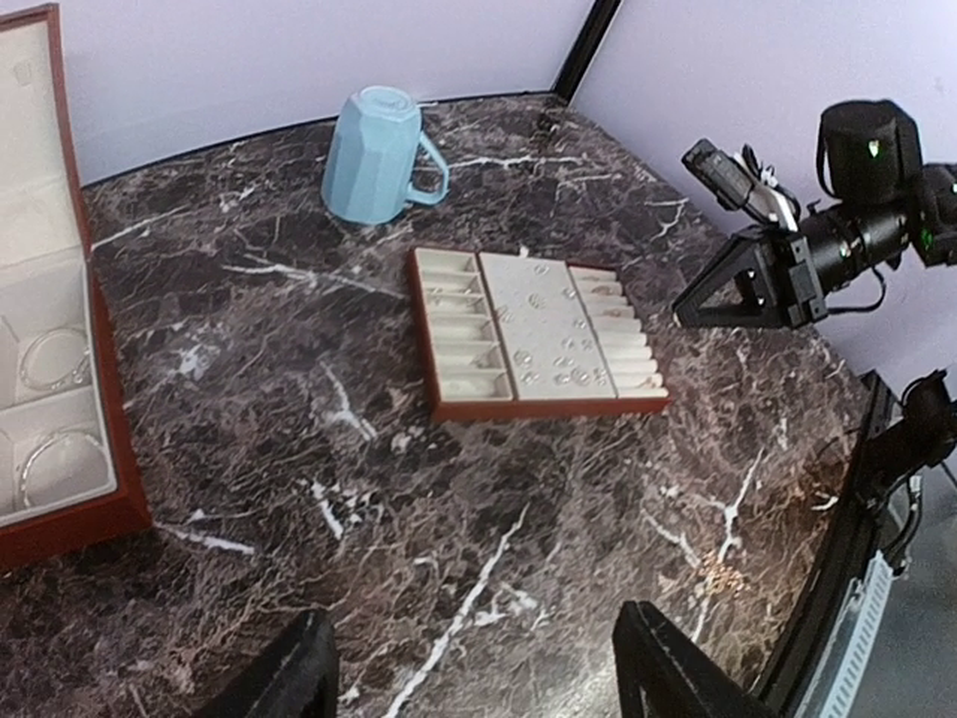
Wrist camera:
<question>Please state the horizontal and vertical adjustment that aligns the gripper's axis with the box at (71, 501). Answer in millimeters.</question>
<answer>left by 202 and down by 58</answer>
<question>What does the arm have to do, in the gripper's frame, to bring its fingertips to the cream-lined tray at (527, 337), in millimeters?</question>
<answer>right by 44, down by 60 and forward by 315</answer>
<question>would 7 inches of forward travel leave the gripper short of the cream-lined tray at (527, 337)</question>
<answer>Yes.</answer>
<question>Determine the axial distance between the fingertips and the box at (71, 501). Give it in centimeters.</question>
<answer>8.9</answer>
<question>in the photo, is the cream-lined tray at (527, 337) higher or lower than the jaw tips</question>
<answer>Higher.</answer>
